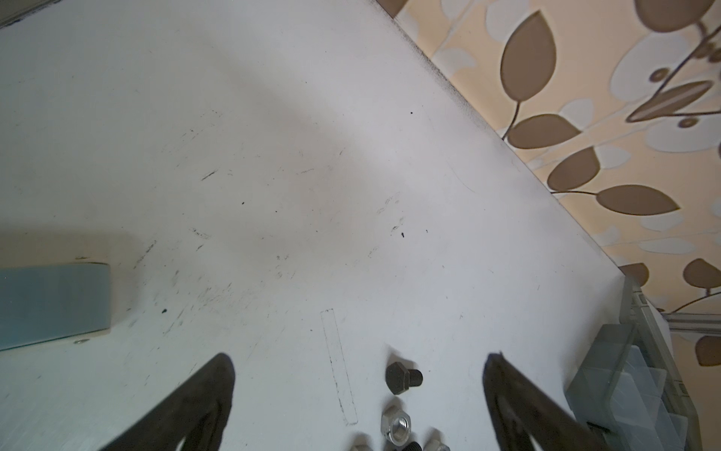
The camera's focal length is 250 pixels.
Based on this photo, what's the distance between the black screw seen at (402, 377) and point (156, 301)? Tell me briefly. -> approx 19.8 centimeters
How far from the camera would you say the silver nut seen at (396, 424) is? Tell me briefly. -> Estimated at 21.8 centimeters.
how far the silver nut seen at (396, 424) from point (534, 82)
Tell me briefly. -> Straight line: 46.9 centimeters.
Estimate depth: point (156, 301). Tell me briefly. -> Depth: 16.8 centimeters.
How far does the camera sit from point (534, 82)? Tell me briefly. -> Approximately 38.6 centimeters.
